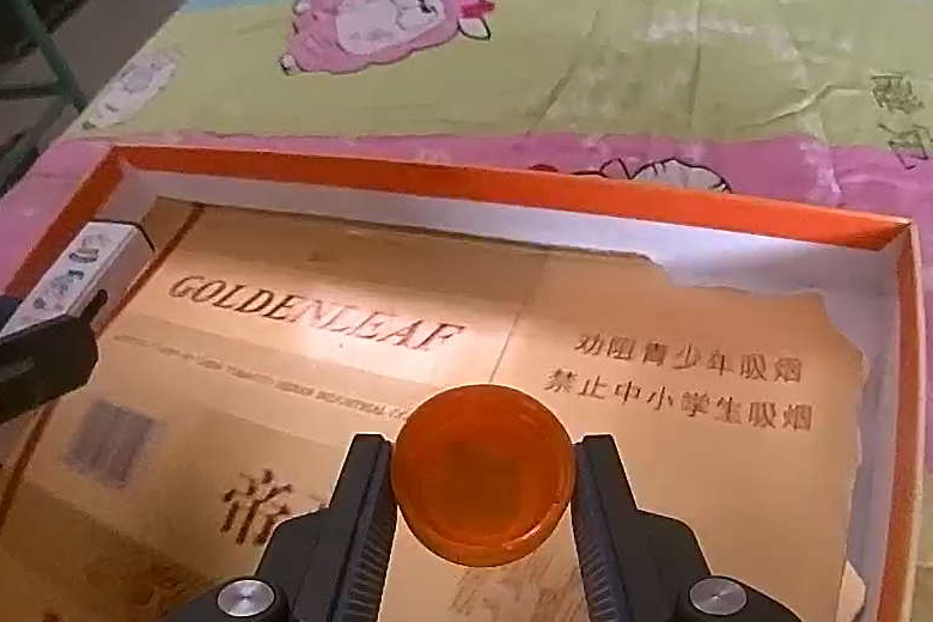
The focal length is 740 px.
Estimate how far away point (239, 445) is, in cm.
21.0
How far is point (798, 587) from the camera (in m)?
0.153
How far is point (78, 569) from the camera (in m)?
0.191
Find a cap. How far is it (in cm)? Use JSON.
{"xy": [486, 463], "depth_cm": 11.7}
